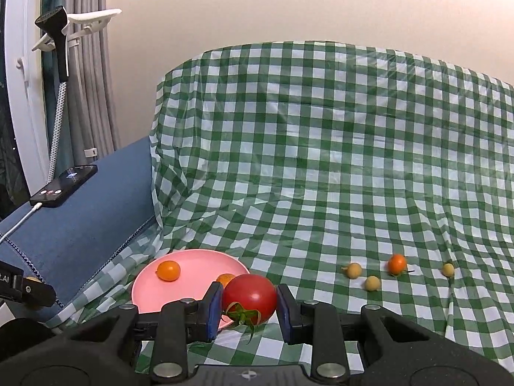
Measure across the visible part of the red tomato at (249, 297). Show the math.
Actual size ≈ 2.5 cm
Opposite edges: (242, 323), (257, 275)
Size in pixels = √((257 − 242)² + (323 − 275)²) = 50 px
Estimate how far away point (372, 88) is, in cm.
64.5
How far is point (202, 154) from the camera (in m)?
0.733
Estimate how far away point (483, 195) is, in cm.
58.2
